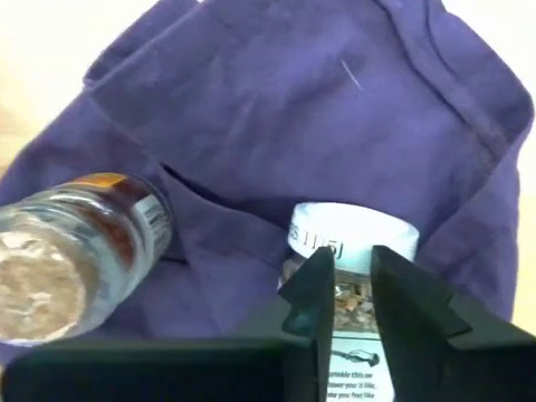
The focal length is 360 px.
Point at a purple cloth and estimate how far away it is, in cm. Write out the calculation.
Position in the image: (296, 101)
Edge pixels: (9, 169), (515, 169)
Apparent size = 515 - 9 = 506 px
Real size ≈ 18.0 cm
Depth = focal length × real size / apparent size = 360 × 18.0 / 506 = 12.8 cm
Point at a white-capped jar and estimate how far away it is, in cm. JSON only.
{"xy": [352, 237], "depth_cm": 10.6}
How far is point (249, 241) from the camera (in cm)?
13.1
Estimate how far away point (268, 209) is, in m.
0.13
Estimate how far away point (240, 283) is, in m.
0.14
